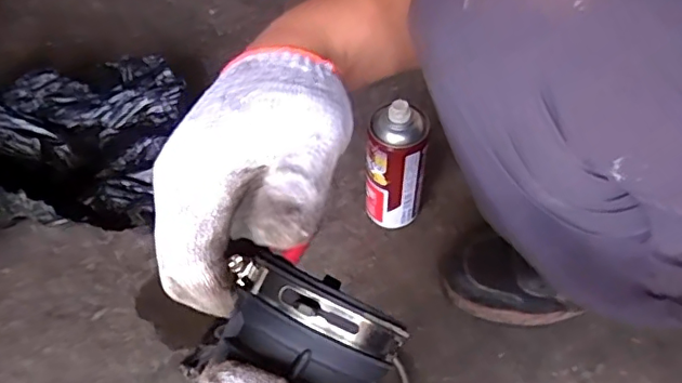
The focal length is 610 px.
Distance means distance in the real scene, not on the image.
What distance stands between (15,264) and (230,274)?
54.4 centimetres

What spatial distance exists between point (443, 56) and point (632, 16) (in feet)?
0.306

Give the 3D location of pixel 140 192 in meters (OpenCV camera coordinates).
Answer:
(-0.244, 0.001, 0.735)

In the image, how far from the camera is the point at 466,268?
0.643 metres

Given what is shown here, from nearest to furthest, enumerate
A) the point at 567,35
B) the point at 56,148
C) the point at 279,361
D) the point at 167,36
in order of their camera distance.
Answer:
the point at 279,361 < the point at 567,35 < the point at 56,148 < the point at 167,36

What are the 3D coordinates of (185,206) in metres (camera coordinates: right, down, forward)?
(-0.070, 0.007, 0.271)

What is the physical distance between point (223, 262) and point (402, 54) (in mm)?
201

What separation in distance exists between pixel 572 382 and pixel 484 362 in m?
0.090

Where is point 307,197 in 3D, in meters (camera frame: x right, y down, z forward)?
(-0.014, 0.003, 0.259)

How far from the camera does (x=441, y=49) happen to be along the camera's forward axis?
1.024ft

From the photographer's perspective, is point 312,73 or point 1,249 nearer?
point 312,73

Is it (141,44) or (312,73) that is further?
(141,44)

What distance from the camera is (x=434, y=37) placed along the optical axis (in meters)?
0.310

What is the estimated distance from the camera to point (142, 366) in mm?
631

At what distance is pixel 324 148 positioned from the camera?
275 millimetres

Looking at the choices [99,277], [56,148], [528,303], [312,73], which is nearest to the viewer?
[312,73]

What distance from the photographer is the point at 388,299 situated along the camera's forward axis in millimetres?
677

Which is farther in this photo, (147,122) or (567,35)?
(147,122)

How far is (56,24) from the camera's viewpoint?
3.114 feet

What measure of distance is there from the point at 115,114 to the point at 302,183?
609mm

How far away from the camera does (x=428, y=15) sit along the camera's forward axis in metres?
0.306

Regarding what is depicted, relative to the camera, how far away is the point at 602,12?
0.249m

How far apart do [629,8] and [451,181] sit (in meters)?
0.515
